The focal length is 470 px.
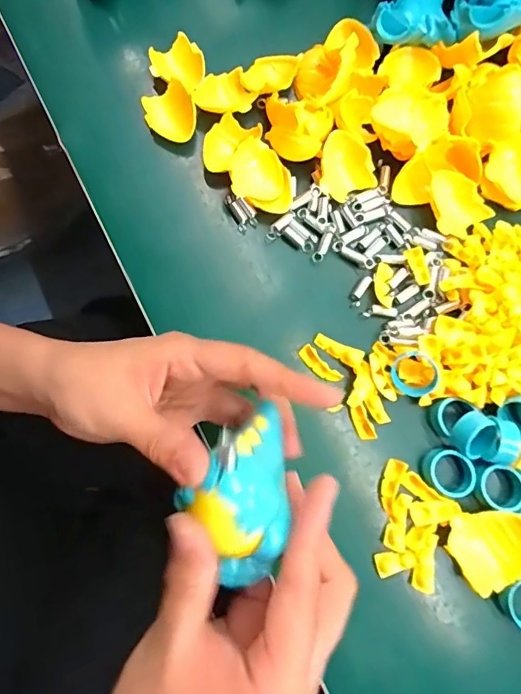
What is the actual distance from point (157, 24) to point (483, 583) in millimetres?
482

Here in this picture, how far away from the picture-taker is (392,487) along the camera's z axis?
0.999 ft

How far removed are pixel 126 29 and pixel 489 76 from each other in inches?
11.66

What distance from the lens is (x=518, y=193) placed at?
328 mm

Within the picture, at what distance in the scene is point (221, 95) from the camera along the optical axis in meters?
0.312

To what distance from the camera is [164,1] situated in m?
0.367

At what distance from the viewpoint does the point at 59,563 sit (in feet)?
1.166

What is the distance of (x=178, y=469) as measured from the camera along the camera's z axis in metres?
0.202

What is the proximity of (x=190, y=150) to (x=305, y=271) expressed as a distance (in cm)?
12.2

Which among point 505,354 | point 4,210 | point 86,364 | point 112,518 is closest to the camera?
point 86,364

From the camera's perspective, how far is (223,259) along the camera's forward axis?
31.7 cm

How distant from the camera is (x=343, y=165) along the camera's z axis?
315 millimetres

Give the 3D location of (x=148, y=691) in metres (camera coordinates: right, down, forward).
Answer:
(-0.046, 0.130, 0.203)

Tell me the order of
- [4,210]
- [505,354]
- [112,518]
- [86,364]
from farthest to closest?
[4,210] > [112,518] > [505,354] > [86,364]

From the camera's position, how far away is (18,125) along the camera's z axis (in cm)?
61.3

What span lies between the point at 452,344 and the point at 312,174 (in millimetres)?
141

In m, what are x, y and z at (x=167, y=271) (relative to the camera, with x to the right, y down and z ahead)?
(-0.067, -0.056, 0.318)

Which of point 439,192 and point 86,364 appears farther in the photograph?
point 439,192

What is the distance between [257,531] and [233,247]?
0.183 metres

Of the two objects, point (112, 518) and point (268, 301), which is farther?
point (112, 518)

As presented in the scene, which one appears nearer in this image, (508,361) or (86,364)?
(86,364)

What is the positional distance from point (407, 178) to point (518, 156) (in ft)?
0.231

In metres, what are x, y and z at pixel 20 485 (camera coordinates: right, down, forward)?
(-0.180, 0.099, 0.343)
